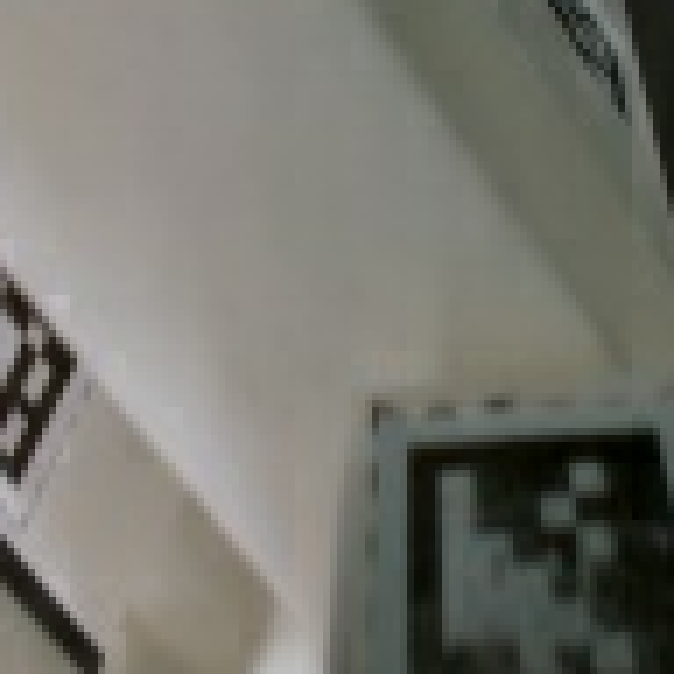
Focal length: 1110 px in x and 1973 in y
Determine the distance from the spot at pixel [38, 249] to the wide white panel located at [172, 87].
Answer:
about 15mm
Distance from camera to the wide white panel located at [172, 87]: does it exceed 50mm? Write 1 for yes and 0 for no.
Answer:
1
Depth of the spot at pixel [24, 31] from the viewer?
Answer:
about 95mm
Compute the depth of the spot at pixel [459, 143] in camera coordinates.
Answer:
about 94mm
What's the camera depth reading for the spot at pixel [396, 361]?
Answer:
about 98mm
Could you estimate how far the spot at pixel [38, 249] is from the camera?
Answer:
about 100mm
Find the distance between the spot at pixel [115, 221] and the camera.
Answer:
about 98mm
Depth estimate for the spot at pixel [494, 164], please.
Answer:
about 97mm
